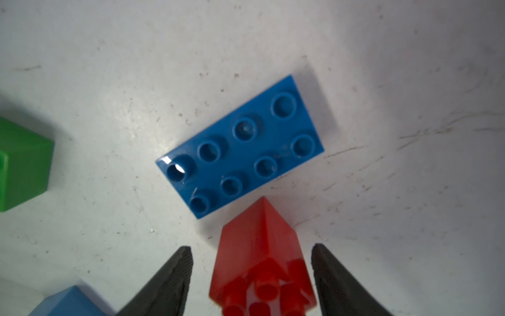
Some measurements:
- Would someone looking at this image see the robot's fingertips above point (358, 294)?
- yes
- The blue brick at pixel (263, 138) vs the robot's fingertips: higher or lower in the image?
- higher
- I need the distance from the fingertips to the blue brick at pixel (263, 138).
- 6.2cm
